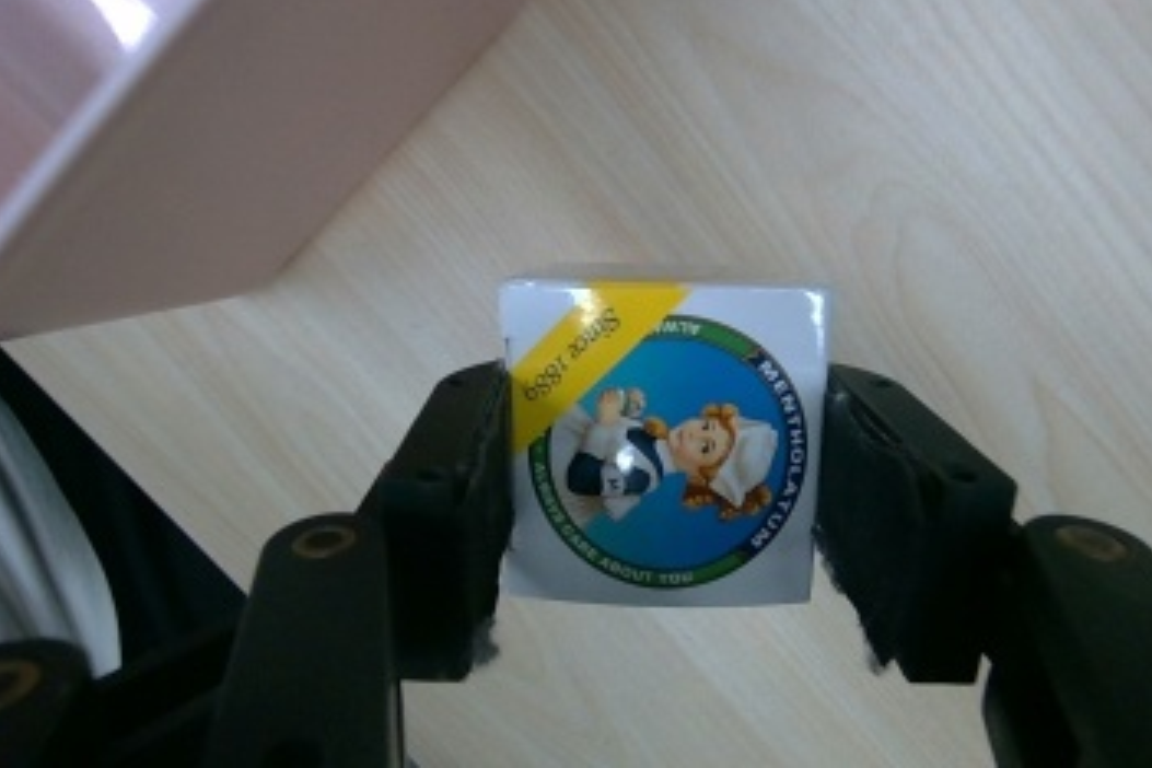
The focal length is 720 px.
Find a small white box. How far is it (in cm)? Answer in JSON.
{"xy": [664, 365], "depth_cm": 8.1}
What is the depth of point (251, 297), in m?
0.236
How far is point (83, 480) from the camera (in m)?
0.328
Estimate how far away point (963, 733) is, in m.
0.252
